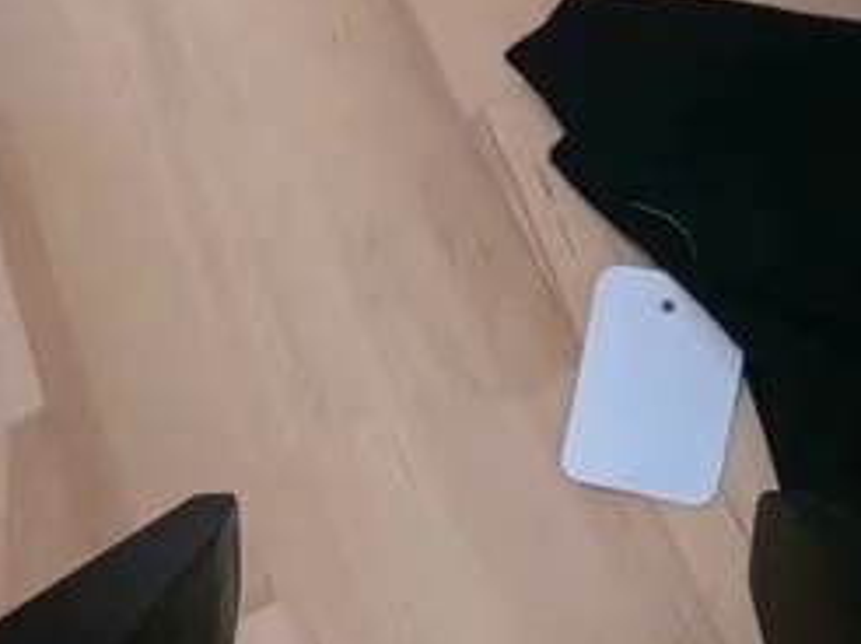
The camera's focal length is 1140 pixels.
### Hey, quick question: would the small white tag at (663, 358) be narrow enough for the gripper if the fingers open to 7 centimeters?
a. Yes
b. No
a

### Should the small white tag at (663, 358) be moved right or left so that it lands in the horizontal middle of the photo?
a. right
b. left
b

